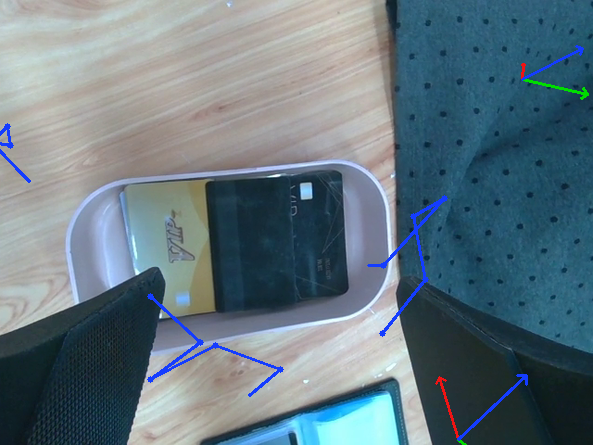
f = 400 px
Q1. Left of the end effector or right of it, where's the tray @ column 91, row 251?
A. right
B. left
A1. B

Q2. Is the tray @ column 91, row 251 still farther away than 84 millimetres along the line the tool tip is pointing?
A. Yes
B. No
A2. B

